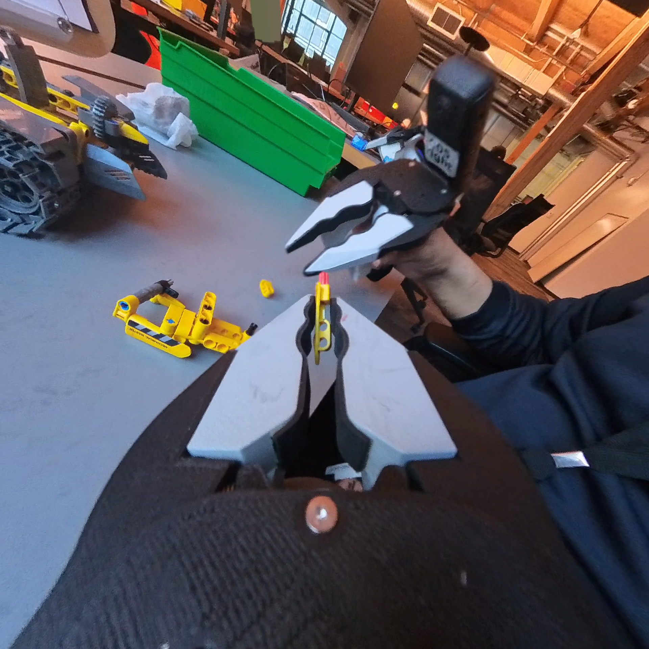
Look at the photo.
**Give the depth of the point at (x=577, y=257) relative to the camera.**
Approximately 4590 mm.

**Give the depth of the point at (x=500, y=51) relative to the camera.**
Approximately 4921 mm.

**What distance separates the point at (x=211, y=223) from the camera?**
Approximately 290 mm.

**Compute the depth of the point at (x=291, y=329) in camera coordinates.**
Approximately 105 mm.

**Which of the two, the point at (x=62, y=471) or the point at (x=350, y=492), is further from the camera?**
The point at (x=62, y=471).

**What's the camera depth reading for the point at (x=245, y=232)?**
Approximately 311 mm.

